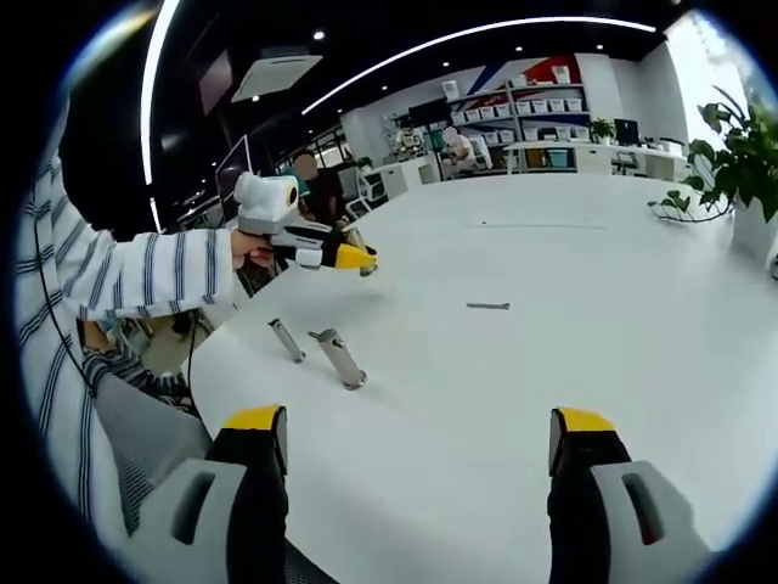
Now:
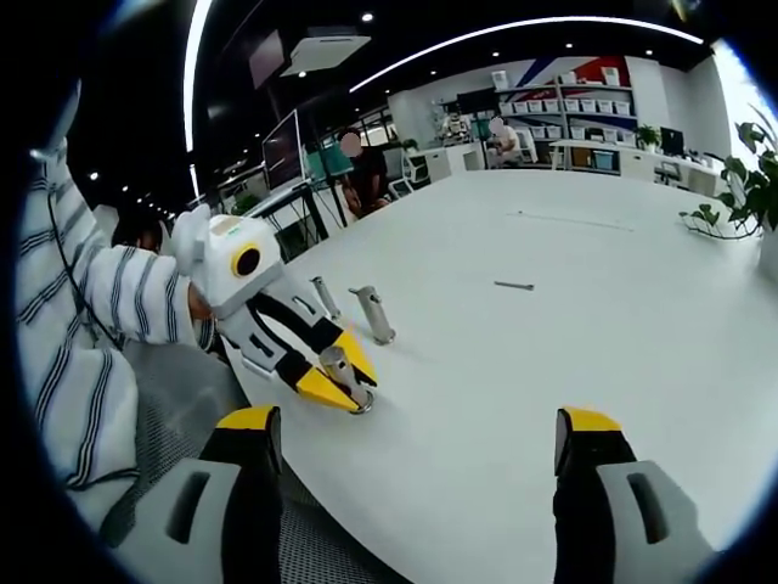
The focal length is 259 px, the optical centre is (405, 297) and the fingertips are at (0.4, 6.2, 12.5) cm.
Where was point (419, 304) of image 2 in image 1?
[388, 339]
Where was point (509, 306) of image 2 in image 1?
[484, 329]
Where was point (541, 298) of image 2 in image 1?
[516, 315]
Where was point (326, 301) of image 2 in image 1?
[288, 344]
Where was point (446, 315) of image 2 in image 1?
[418, 349]
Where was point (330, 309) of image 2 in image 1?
[293, 352]
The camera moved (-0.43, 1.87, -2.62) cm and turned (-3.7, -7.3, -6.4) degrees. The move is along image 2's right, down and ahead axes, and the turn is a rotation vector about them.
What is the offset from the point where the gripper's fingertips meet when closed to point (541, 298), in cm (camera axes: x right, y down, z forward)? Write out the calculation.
Same point in image 1: (516, 315)
Lens distortion: too large to triangulate
Depth by eye ≈ 27.1 cm
Right of the camera ≈ 15.7 cm
Down from the camera ≈ 0.1 cm
From the fingertips = (right, down, depth) - fingertips = (15.7, 0.1, 27.1) - (0.4, 6.2, 12.5) = (15.3, -6.1, 14.6) cm
Between the fingers? no
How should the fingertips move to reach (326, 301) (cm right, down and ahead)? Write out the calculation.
Same point in image 1: (288, 344)
Lens distortion: too large to triangulate
Depth by eye ≈ 33.9 cm
Right of the camera ≈ -10.8 cm
Down from the camera ≈ 0.4 cm
From the fingertips = (right, down, depth) - fingertips = (-10.8, 0.4, 33.9) - (0.4, 6.2, 12.5) = (-11.2, -5.8, 21.4) cm
Between the fingers? no
